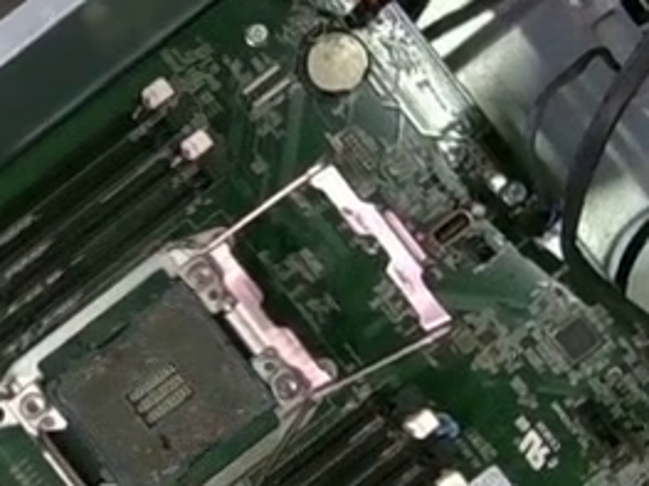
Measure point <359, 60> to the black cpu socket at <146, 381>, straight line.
12.7 cm
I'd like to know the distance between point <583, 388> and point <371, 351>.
7.3 cm
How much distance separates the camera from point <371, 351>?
33.5 cm
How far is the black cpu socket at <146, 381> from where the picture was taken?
32.0 cm
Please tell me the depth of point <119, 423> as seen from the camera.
31.7 cm
